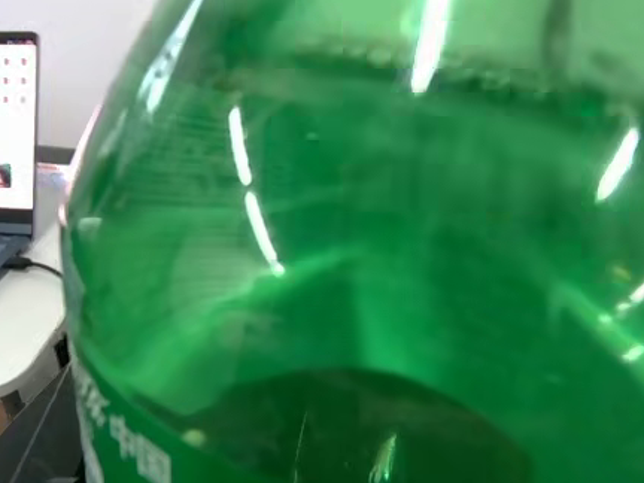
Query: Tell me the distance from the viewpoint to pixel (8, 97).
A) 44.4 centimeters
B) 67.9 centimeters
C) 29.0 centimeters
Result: B)
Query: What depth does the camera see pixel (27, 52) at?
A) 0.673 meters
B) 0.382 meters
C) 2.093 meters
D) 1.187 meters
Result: A)
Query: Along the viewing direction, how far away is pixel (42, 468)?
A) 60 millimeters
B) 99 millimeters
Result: A)
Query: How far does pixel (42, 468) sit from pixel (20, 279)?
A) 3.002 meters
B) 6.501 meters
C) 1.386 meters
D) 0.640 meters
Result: D)
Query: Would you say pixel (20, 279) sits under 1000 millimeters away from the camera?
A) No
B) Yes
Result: B)
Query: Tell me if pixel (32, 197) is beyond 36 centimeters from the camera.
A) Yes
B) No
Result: A)
